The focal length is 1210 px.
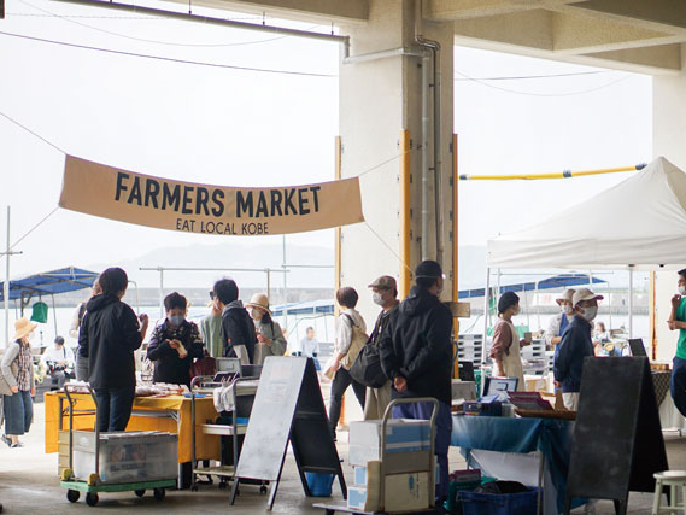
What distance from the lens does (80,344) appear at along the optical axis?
9.82 metres

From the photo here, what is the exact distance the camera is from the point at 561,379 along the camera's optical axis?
10.6m

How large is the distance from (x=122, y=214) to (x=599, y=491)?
512 centimetres

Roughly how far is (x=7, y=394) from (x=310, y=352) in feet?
44.4

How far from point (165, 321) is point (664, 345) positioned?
9.12 meters

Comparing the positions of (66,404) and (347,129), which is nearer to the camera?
(66,404)

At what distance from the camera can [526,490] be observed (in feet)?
25.8

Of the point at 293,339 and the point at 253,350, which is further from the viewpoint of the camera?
the point at 293,339

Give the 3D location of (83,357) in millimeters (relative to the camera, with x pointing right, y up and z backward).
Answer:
(-2173, -839, -10176)

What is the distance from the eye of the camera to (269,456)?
27.9ft

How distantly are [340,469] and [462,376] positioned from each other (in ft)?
16.3

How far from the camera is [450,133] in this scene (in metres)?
13.6

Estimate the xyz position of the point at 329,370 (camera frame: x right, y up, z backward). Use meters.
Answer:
(-0.12, -1.04, -11.13)

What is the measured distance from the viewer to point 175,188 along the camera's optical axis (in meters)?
11.0

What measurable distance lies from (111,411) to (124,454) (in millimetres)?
507

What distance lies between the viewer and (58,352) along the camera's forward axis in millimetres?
23155

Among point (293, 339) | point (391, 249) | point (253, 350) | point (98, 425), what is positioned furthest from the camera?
point (293, 339)

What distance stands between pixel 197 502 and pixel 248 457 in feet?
1.97

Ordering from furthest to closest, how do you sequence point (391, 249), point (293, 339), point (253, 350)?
point (293, 339) → point (391, 249) → point (253, 350)

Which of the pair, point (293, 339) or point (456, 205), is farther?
point (293, 339)

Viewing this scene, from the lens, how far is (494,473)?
8408mm

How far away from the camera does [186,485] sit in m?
9.58

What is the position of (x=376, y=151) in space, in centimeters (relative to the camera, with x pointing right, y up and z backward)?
(37, 117, -1342)
